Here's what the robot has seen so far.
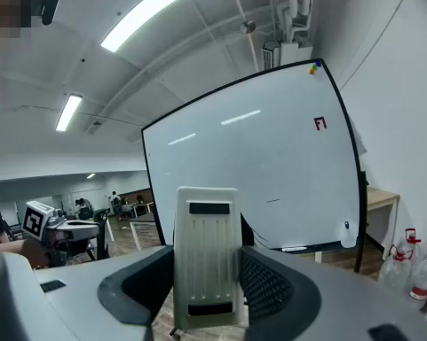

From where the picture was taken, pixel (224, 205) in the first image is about 0.10m away.
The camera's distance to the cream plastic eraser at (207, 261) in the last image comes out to 0.09m.
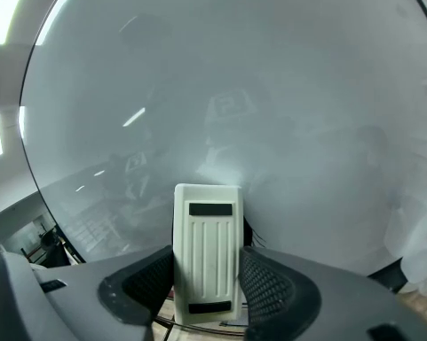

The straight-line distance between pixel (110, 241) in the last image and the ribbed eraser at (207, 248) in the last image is 0.29m.
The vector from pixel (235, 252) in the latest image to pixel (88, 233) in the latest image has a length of 0.40m.
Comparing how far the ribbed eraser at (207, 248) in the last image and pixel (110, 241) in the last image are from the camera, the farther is pixel (110, 241) in the last image.
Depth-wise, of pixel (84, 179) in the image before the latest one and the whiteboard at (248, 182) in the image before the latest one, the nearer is the whiteboard at (248, 182) in the image before the latest one.
